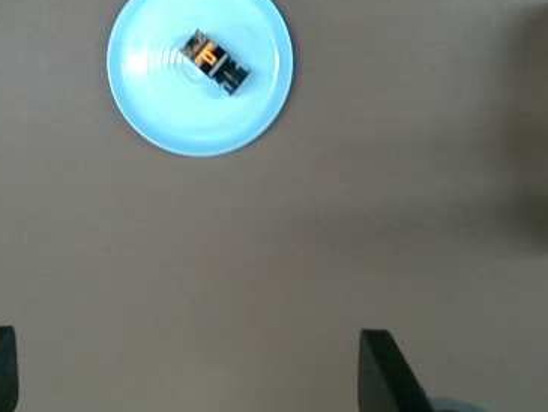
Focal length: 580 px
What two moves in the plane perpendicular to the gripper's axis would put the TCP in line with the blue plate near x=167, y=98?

0.048 m to the left and 0.068 m up

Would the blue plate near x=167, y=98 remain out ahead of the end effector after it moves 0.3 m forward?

yes

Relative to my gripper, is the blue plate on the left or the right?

left

